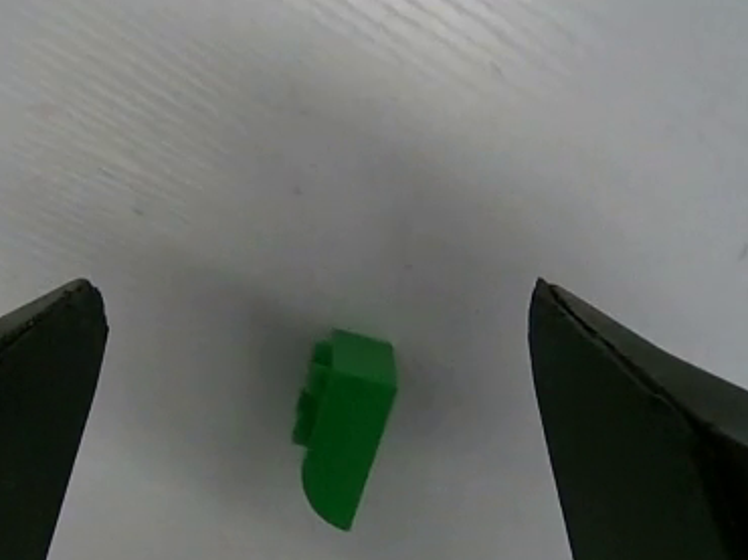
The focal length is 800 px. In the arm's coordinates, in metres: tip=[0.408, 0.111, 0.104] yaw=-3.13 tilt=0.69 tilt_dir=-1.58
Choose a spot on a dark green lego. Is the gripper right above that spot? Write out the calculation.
Dark green lego: pixel (344, 403)
Spot straight below the gripper: (323, 208)
Gap right in the image: about 0.006 m
Gap up in the image: about -0.049 m
Image right, in the arm's axes = (cos(yaw), sin(yaw)) = (cos(-3.13), sin(-3.13)) = (-1.000, -0.012)
Image up, in the arm's axes = (-sin(yaw), cos(yaw)) = (0.012, -1.000)
Move = gap right * image right + gap up * image up = 0.006 * (-1.000, -0.012) + (-0.049) * (0.012, -1.000) = (-0.007, 0.049) m
Target = tip + move = (0.408, 0.111) + (-0.007, 0.049) = (0.401, 0.160) m
Length of the move = sqrt((-0.007)^2 + 0.049^2) = 0.049 m
Lined up (within 0.02 m)? 0.049 >= 0.02, so no
